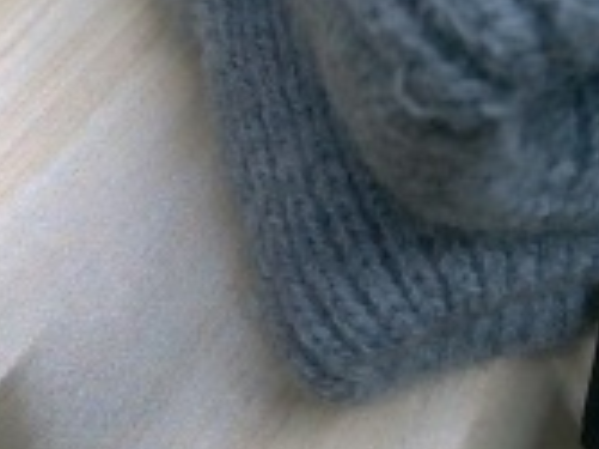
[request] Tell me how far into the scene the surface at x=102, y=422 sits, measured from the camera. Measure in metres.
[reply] I'd estimate 0.102 metres.
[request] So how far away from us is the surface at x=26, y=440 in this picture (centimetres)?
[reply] It's roughly 9.9 centimetres from the lens.
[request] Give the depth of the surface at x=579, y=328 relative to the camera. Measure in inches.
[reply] Close to 4.1 inches.
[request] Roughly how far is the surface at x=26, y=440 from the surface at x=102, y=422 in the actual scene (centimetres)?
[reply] Somewhere around 1.0 centimetres.
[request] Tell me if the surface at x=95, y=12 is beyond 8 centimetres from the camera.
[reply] Yes
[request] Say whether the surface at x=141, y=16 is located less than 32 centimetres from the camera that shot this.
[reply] Yes
